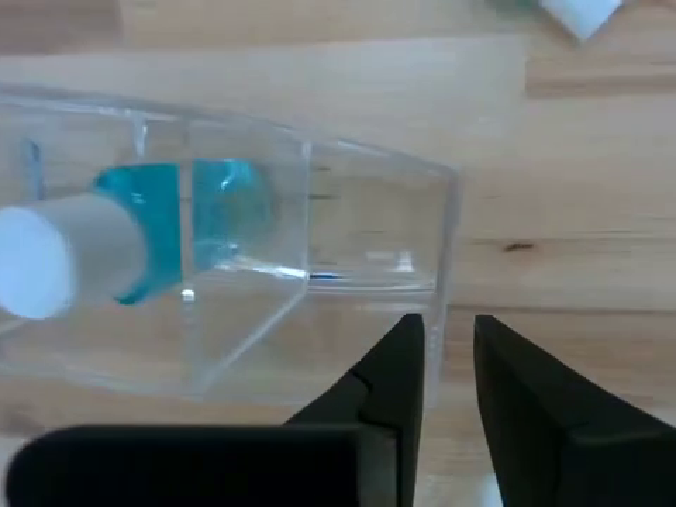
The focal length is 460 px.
distance from fingertips to the white cap seen at (59, 254) ... 82 mm
